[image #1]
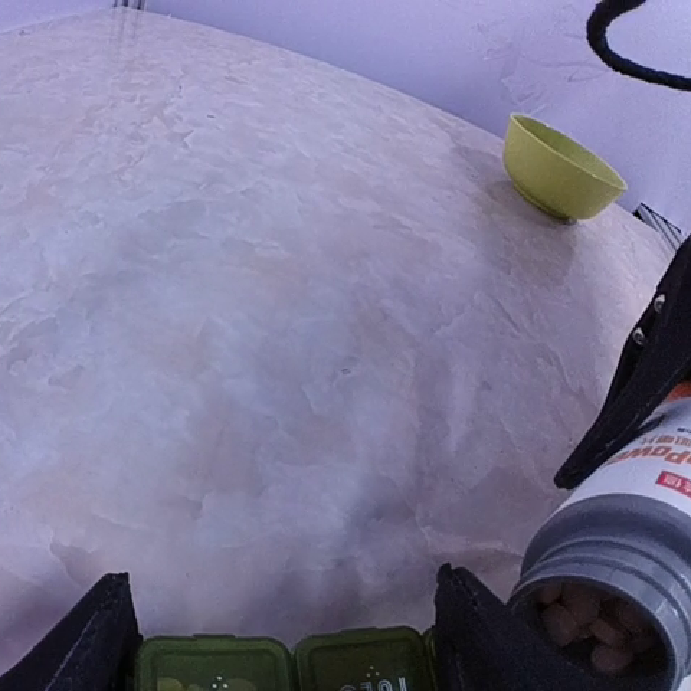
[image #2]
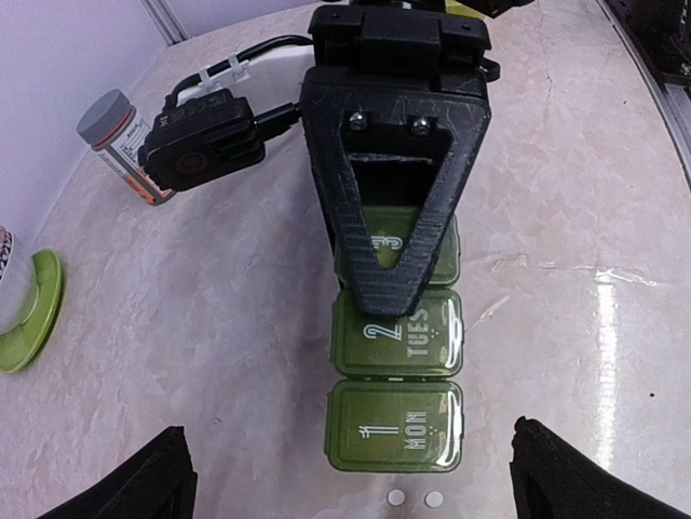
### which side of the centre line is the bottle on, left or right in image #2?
left

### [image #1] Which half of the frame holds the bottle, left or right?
right

